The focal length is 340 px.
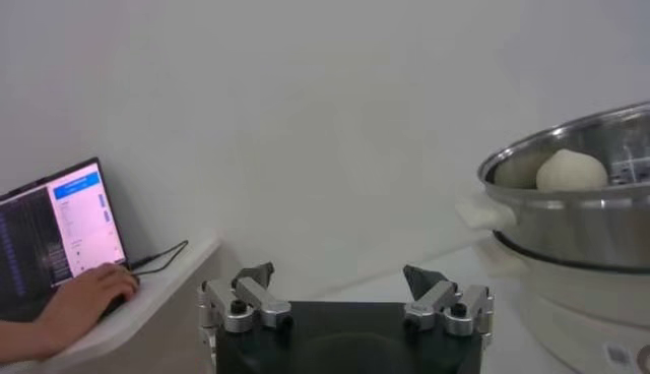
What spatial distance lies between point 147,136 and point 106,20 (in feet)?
0.771

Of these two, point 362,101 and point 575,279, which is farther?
point 362,101

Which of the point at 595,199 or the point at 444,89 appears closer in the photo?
the point at 595,199

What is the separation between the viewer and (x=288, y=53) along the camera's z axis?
2.121ft

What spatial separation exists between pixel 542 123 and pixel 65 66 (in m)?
0.963

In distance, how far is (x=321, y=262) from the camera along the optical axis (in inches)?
28.71

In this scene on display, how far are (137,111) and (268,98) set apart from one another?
27.7cm

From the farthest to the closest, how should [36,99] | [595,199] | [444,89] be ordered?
1. [36,99]
2. [444,89]
3. [595,199]

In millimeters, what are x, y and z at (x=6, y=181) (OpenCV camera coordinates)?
(-712, -16, 736)

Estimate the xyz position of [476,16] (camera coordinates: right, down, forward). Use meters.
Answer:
(0.277, -0.315, 0.610)

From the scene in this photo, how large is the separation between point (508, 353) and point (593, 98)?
19.72 inches

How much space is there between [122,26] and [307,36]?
1.210 feet

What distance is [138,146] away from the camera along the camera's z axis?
0.702 m

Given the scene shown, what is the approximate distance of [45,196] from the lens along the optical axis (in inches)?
27.61

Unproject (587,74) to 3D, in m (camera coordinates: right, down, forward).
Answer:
(0.482, -0.210, 0.611)

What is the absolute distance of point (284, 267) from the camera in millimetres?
736

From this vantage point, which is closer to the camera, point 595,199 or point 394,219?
point 595,199

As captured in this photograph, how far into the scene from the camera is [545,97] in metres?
0.630

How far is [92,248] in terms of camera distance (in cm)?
69.3

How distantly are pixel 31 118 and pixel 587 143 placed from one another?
1023 mm

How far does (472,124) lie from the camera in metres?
0.653

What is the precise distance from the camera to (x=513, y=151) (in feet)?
1.553

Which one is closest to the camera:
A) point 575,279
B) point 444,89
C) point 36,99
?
point 575,279
